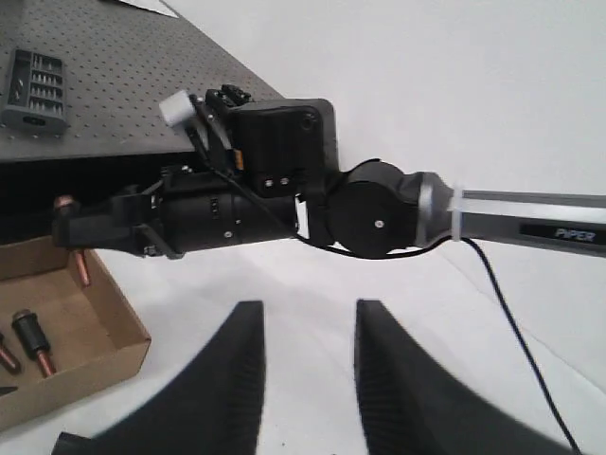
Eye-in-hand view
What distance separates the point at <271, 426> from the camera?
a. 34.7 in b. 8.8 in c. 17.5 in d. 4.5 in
c
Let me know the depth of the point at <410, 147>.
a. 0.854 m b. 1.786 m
a
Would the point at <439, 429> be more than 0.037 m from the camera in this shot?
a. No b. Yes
b
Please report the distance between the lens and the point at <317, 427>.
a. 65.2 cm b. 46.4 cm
b
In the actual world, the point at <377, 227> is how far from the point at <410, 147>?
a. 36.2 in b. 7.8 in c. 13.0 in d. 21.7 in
d
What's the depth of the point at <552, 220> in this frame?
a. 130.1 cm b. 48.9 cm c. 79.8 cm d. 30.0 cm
d
